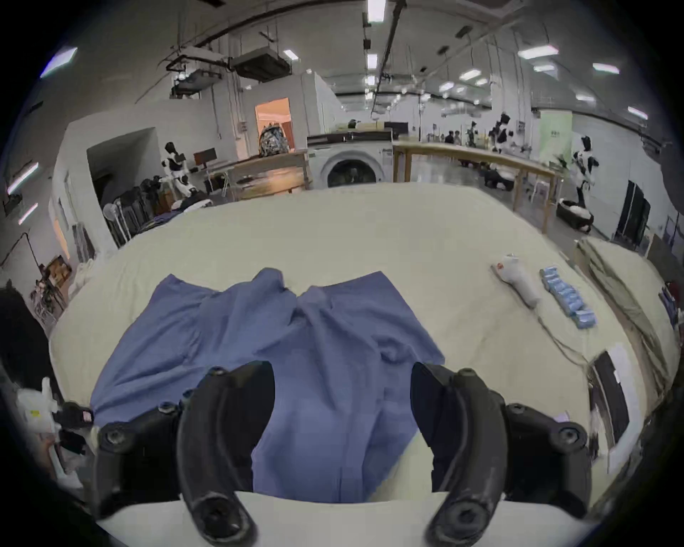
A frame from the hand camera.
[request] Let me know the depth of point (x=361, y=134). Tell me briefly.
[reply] Around 113.6 cm.
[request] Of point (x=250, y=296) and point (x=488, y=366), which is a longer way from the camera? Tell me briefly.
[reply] The more distant is point (x=250, y=296).
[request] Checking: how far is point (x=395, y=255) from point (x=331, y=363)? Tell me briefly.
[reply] Straight line: 26.4 cm.
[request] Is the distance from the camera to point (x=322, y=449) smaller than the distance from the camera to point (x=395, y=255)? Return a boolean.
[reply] true
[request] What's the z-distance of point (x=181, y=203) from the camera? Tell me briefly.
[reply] Its depth is about 282.7 cm.
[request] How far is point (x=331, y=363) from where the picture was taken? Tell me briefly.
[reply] That's 21.4 cm.
